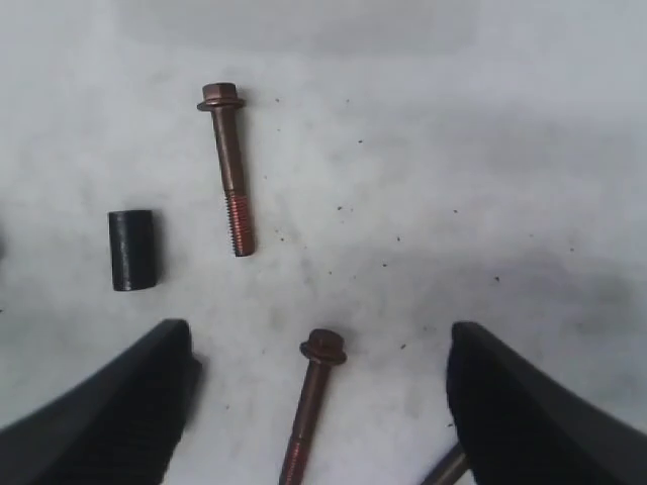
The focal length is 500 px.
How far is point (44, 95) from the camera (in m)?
0.232
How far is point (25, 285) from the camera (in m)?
0.233
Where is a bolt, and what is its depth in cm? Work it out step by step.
Pixel: (220, 101)
Edge pixels: (215, 83), (251, 224)
Apparent size = √((251 − 215)² + (224 − 83)²) = 146 px
Physical size ≈ 6.3 cm
Distance from the camera = focal length × physical size ÷ apparent size = 500 × 6.3 ÷ 146 = 21.6 cm
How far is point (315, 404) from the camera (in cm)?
21.4
